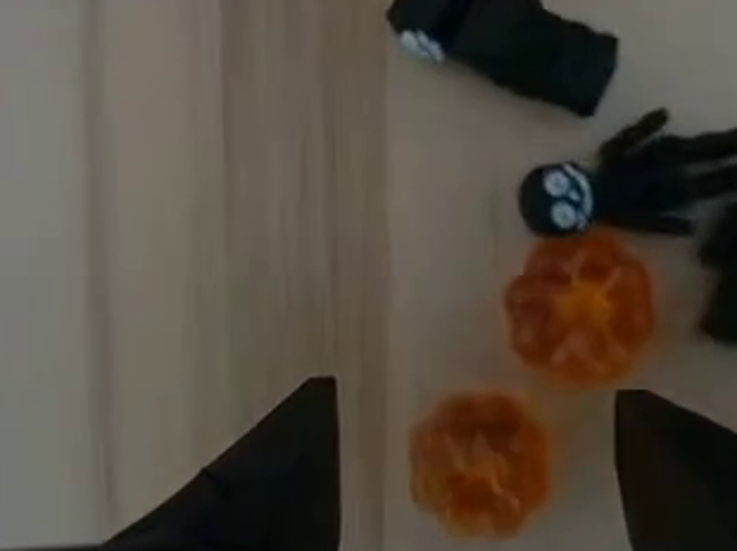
**How wide must the gripper open to fit around the small orange pumpkin @ (581, 288)? Measure in metres. A rough figure will do.**
0.02 m.

